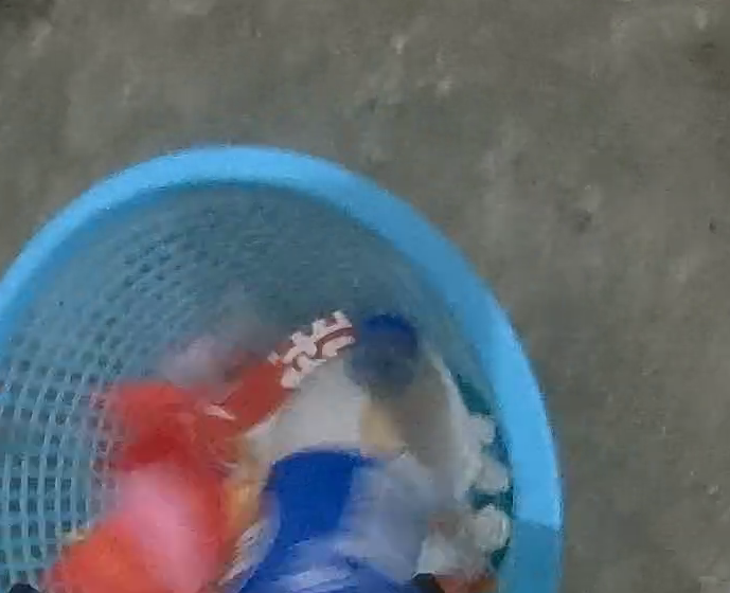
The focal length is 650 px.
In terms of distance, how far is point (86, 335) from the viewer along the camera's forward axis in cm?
27.2

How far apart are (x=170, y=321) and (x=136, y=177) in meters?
0.087

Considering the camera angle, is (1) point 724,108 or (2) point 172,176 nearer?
(2) point 172,176

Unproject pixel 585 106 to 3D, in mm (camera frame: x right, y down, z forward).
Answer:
(145, -126, 396)

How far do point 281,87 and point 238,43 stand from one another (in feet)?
0.229

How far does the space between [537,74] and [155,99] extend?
323 millimetres

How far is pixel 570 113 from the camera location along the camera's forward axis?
1.309ft

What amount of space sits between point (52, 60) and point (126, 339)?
0.495 m

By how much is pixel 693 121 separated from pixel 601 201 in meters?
0.087

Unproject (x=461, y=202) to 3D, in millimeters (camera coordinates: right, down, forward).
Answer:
(62, -60, 413)

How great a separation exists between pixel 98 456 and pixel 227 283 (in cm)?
10.7

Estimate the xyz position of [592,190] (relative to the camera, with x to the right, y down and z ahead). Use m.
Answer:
(0.140, -0.069, 0.383)

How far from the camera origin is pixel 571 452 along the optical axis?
0.353 meters

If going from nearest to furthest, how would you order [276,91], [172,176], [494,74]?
1. [172,176]
2. [494,74]
3. [276,91]

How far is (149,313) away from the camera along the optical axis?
0.934 ft

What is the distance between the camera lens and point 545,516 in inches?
5.67

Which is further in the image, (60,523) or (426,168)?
(426,168)

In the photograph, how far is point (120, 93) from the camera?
564mm

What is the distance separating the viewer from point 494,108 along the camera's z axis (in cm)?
41.9

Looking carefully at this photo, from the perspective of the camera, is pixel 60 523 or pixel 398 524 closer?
pixel 398 524

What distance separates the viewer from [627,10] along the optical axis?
0.399 m

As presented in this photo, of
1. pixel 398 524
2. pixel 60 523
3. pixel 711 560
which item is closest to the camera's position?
pixel 398 524

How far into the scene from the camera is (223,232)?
0.819 ft
